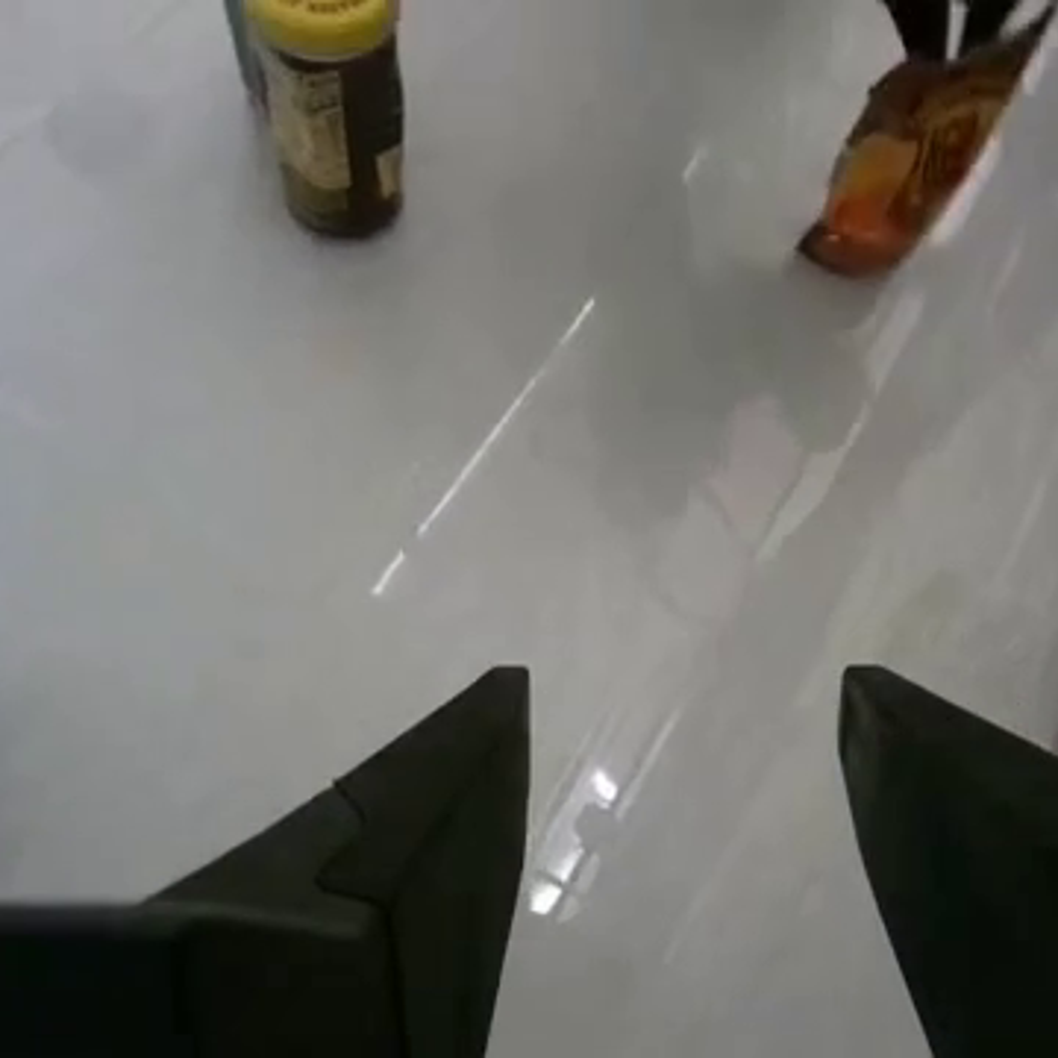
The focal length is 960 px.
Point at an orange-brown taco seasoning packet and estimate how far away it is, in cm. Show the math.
Pixel: (936, 101)
Edge pixels: (867, 102), (973, 160)
Size in the image = sqrt((973 - 867)^2 + (160 - 102)^2) = 121 px
Physical size ≈ 4.6 cm
Distance from the camera = focal length * physical size / size in the image = 960 * 4.6 / 121 = 36.5 cm
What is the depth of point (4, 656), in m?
0.314
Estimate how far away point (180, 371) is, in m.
0.359
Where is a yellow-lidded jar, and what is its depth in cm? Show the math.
Pixel: (321, 148)
Edge pixels: (269, 120), (401, 110)
Size in the image = sqrt((401 - 269)^2 + (120 - 110)^2) = 132 px
Physical size ≈ 4.6 cm
Distance from the camera = focal length * physical size / size in the image = 960 * 4.6 / 132 = 33.5 cm
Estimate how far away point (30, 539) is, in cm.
32.8
